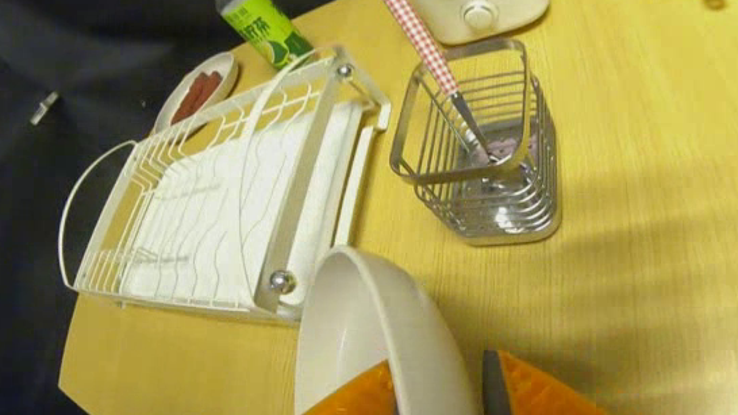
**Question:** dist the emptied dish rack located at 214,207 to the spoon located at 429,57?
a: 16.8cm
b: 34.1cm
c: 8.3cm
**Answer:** b

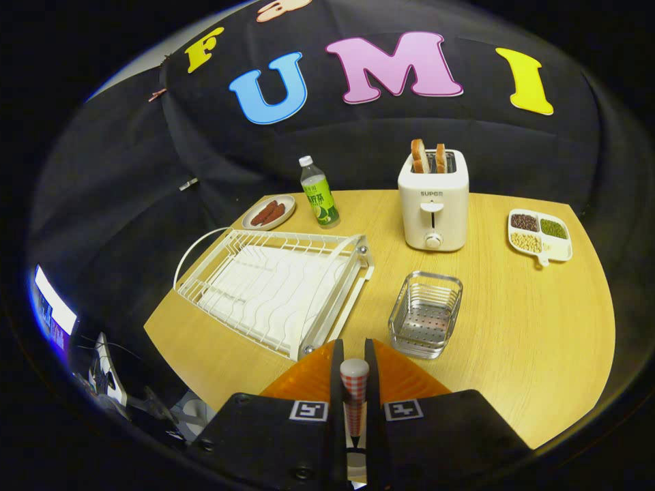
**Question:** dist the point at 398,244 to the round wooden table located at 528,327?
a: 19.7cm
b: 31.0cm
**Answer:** b

